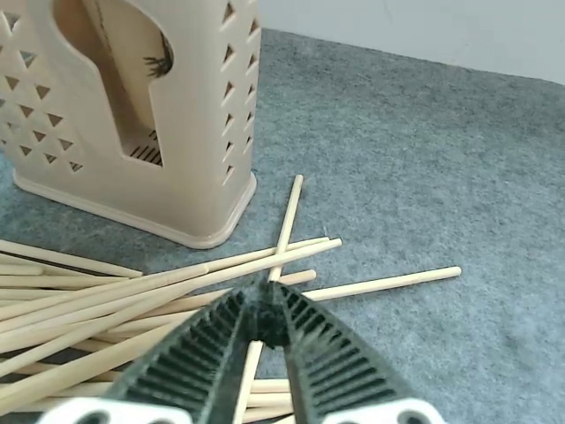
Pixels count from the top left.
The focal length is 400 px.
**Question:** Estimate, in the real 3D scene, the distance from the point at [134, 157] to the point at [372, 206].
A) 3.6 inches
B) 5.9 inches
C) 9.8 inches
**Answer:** B) 5.9 inches

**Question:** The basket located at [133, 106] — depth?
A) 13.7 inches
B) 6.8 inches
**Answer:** B) 6.8 inches

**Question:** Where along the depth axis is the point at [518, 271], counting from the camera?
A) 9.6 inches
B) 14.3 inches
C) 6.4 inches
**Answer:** A) 9.6 inches

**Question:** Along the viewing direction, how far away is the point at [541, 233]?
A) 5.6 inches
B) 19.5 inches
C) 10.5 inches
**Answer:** C) 10.5 inches

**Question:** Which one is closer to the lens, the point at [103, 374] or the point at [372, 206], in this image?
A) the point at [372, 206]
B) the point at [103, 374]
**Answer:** B) the point at [103, 374]

